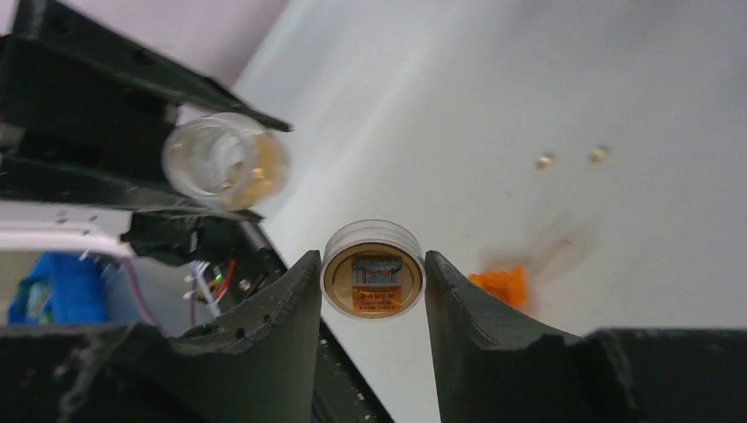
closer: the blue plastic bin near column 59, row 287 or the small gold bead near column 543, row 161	the small gold bead
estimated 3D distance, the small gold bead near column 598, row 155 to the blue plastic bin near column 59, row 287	0.904 m
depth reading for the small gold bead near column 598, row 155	0.333 m
